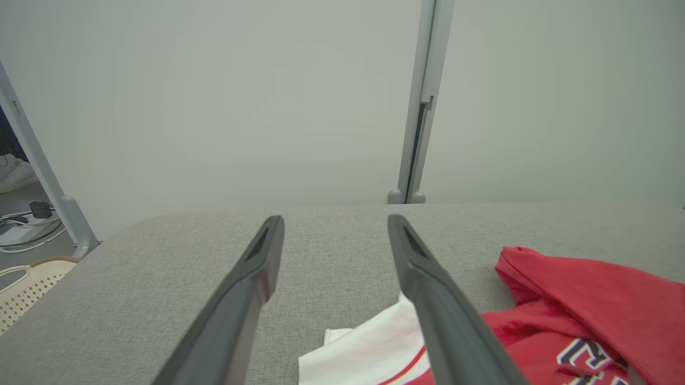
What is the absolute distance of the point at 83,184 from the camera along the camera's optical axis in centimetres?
72.3

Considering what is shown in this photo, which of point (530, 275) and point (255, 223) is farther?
point (255, 223)

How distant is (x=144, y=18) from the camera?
54.0 cm

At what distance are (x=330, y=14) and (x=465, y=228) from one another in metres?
0.523

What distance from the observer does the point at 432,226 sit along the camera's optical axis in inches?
15.37

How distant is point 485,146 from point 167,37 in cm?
82.0

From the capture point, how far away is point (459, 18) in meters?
0.561

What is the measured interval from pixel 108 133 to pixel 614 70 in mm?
1295

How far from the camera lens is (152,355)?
216 mm

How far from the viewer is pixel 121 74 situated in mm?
591

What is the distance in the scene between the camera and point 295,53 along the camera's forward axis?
59.5 centimetres

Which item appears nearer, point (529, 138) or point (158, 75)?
point (158, 75)

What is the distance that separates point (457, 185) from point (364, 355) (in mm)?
679

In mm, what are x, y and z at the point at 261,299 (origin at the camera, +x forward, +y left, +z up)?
(77, 24, -28)

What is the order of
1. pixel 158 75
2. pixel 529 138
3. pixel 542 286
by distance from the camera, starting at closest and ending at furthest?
1. pixel 542 286
2. pixel 158 75
3. pixel 529 138

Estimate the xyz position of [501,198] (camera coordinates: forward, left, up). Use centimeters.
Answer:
(79.0, -48.0, 1.8)

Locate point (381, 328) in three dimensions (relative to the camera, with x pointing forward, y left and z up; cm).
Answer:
(20.9, -3.1, -9.9)

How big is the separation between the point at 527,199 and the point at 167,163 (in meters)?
1.060

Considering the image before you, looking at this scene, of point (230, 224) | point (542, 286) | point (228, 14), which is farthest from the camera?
point (228, 14)

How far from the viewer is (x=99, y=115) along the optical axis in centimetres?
63.2

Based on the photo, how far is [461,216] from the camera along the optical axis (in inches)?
16.60

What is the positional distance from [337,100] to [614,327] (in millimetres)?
624

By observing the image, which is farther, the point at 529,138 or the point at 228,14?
the point at 529,138
